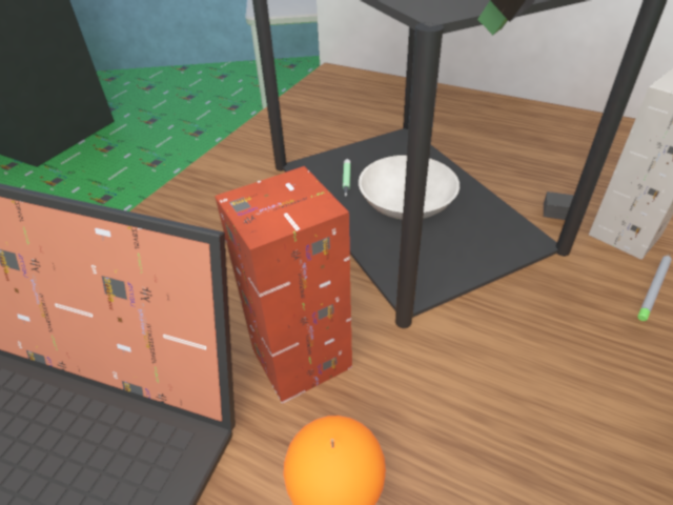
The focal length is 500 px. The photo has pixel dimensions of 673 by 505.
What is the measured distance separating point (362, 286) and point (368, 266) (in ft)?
0.095

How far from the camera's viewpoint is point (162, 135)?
6.928 feet

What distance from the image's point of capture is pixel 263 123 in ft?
2.960

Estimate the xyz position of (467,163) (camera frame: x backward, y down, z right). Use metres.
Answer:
(-0.784, -0.141, 0.208)

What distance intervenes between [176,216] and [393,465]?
1.501 ft

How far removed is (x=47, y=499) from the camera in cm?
41.4

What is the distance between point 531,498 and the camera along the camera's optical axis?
41.1cm

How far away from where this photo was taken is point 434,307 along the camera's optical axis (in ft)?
1.858

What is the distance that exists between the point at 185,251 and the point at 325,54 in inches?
32.91

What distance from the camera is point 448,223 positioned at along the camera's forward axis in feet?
2.184

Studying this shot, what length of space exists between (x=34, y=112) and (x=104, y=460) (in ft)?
6.079

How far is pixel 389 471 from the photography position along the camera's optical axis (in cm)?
43.2

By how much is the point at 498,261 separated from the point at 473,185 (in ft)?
0.529

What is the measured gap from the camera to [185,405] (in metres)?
0.459

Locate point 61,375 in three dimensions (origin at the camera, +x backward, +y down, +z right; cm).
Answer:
(-50.5, 12.3, -27.6)

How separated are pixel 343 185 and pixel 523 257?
10.61 inches

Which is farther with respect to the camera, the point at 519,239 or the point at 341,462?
the point at 519,239

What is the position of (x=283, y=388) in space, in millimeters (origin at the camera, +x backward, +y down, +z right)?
(-469, 128, -50)

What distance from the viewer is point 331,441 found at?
14.39 inches
